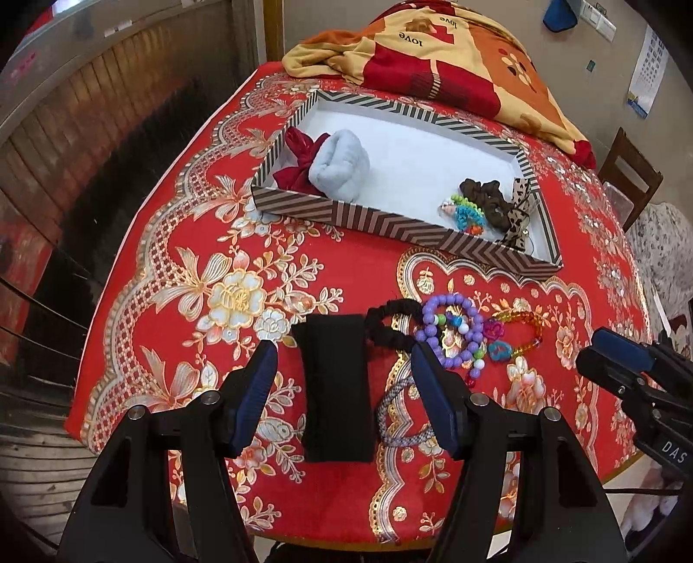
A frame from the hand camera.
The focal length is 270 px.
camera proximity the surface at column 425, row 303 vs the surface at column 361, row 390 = The surface at column 361, row 390.
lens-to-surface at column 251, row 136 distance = 31cm.
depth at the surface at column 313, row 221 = 25cm.
